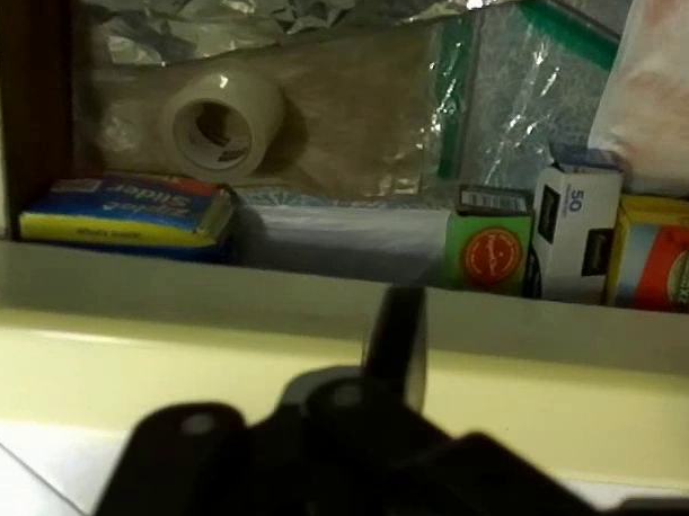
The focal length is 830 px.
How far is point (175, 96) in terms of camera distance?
1.539 ft

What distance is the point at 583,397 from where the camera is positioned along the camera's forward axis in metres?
0.34

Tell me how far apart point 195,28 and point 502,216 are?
0.20 m

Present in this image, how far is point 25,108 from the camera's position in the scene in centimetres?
47.1

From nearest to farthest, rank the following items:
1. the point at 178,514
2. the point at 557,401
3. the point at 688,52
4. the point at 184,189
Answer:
the point at 178,514 < the point at 557,401 < the point at 688,52 < the point at 184,189

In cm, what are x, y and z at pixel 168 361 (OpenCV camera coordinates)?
(-6.7, 4.0, 34.3)

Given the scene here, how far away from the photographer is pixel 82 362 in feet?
1.14

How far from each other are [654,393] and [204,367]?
7.21 inches

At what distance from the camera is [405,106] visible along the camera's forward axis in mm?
497

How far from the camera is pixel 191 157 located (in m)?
0.48

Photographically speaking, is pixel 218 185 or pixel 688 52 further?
pixel 218 185

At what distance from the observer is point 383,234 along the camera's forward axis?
20.90 inches

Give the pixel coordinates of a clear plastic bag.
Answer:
(352,98)

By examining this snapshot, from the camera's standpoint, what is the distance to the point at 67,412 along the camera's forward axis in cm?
35.8

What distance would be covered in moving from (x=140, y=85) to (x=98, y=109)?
0.101 feet

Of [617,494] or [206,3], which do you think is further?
[206,3]

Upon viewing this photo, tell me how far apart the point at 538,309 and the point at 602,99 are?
5.73 inches

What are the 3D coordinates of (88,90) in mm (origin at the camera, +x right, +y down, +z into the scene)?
(-148, -100, 519)
